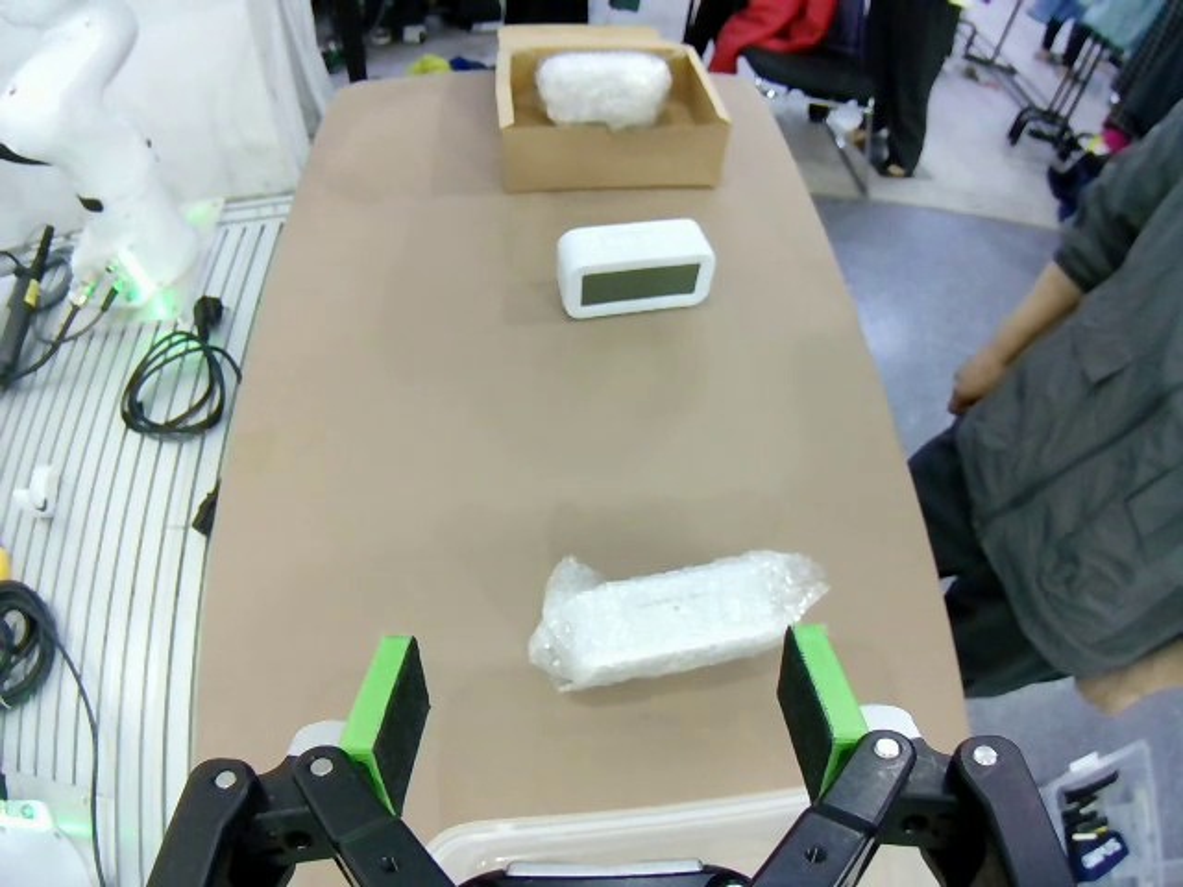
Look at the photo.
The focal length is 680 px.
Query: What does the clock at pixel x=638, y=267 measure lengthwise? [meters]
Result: 0.138 meters
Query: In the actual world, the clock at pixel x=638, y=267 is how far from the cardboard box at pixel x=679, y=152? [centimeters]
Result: 19.8 centimeters
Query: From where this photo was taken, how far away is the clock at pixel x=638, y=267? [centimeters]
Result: 56.6 centimeters
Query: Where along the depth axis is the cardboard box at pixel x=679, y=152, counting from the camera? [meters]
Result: 0.668 meters
